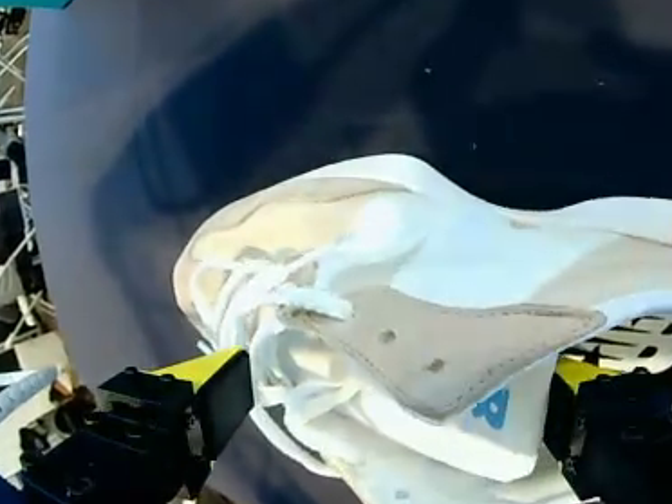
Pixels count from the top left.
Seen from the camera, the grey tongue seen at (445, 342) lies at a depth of 77 mm.
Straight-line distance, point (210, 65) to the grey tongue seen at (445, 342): 225 mm.
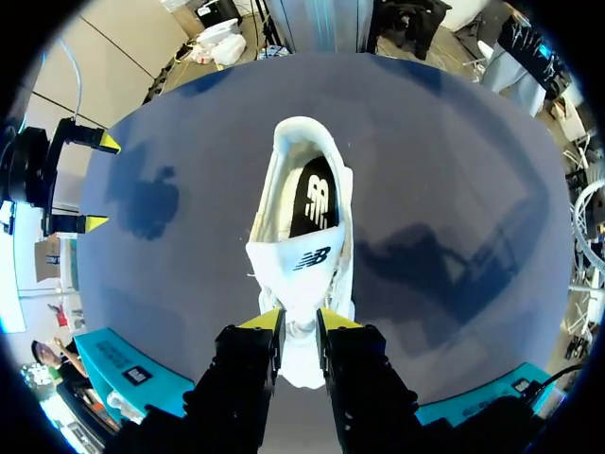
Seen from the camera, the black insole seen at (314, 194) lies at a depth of 202 mm.
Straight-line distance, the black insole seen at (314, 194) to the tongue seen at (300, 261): 97 mm.
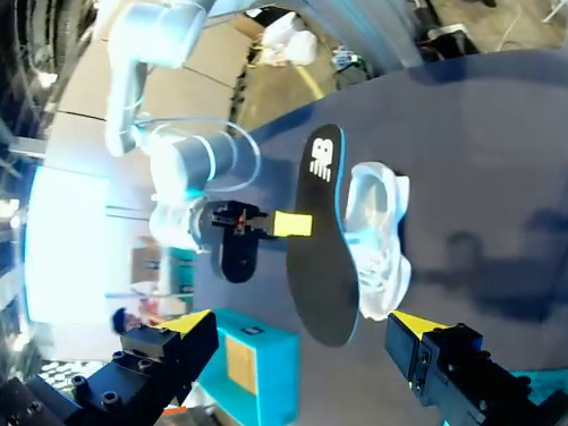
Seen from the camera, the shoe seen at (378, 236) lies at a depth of 335 mm.
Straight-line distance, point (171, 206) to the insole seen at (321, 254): 300 mm.
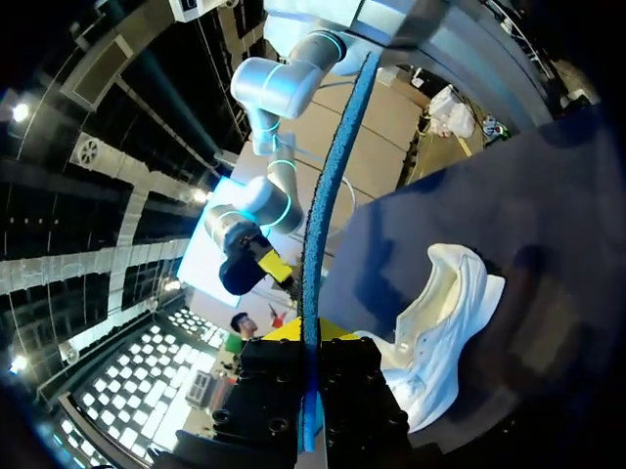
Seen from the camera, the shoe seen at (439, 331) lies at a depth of 177 mm.
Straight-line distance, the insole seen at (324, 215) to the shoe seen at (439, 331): 200 mm.
